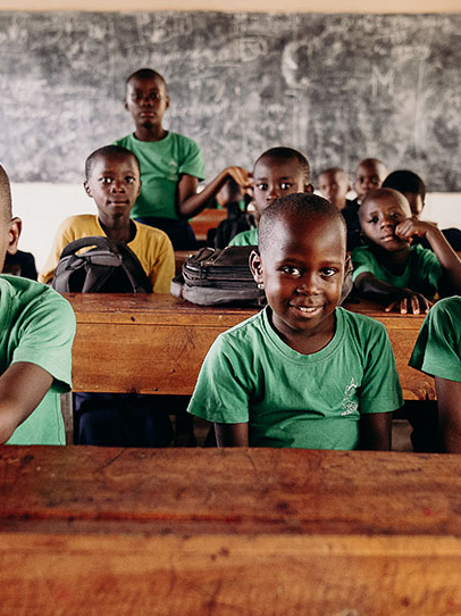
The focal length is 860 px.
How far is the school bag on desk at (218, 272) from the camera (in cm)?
230.7
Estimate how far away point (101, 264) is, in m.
2.680
